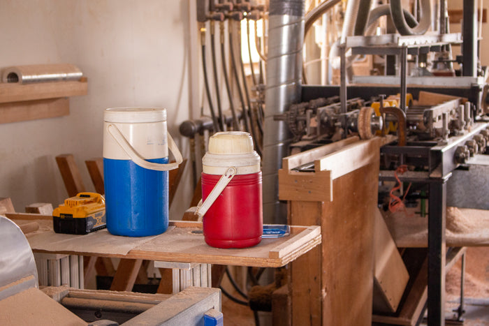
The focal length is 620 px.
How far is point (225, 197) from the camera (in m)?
1.169
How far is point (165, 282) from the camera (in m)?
1.830
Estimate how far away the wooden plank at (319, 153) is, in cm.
223.4
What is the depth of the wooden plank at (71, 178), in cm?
252.9
